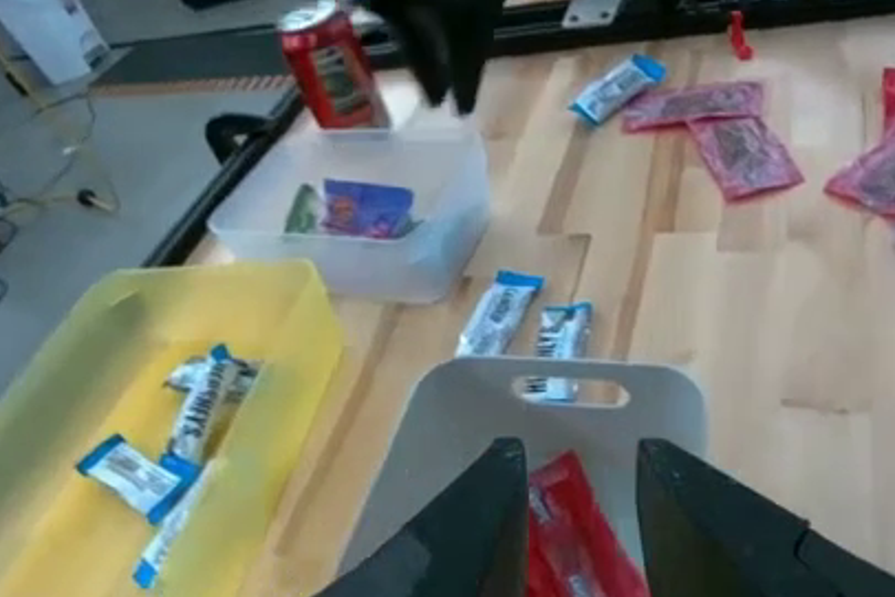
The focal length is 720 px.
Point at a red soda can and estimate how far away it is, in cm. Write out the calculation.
Pixel: (325, 62)
Edges: (297, 86), (366, 56)
Size in pixels = √((366 - 297)² + (86 - 56)²) = 75 px
Actual size ≈ 6.5 cm
Distance from the camera = focal length × actual size / size in pixels = 720 × 6.5 / 75 = 62.4 cm
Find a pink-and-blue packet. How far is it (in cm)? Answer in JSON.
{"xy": [353, 208], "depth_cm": 55.8}
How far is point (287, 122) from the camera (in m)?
0.733
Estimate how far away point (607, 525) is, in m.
0.350
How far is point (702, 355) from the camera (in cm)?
41.4
